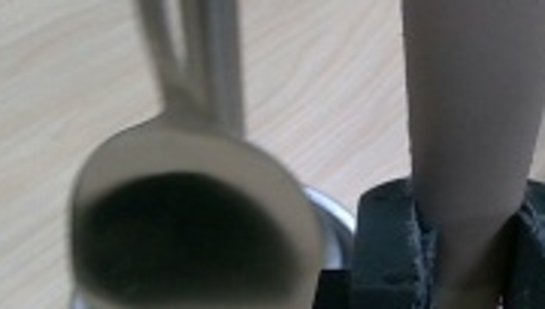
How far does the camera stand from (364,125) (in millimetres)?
419

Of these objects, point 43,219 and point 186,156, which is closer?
point 186,156

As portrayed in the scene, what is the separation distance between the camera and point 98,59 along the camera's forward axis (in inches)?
18.34

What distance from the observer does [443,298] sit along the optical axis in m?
0.098

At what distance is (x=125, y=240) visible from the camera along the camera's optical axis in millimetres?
212

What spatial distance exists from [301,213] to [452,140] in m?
0.121

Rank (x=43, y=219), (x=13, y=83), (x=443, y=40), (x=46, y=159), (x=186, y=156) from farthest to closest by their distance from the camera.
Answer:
(x=13, y=83) > (x=46, y=159) > (x=43, y=219) > (x=186, y=156) > (x=443, y=40)

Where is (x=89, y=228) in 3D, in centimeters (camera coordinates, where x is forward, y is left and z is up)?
(21.3, 5.4, -2.3)

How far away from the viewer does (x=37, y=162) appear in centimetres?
39.9

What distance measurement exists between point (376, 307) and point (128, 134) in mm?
129

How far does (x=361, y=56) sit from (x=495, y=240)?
0.391 m

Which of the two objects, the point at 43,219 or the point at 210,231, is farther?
the point at 43,219

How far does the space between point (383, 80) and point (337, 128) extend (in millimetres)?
61

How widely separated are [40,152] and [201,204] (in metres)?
0.232

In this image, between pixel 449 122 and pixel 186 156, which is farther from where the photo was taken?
pixel 186 156

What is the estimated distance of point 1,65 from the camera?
1.514 feet

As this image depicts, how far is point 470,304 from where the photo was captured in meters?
0.099

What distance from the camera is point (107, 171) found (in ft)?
0.655

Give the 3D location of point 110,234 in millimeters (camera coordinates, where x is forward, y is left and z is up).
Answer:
(212, 48, -25)

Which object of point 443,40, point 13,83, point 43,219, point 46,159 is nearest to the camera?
point 443,40

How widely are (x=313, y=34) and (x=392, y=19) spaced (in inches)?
2.56

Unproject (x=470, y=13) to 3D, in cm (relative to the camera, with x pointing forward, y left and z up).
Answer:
(6.6, -2.0, 1.5)

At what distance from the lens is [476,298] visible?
99 mm
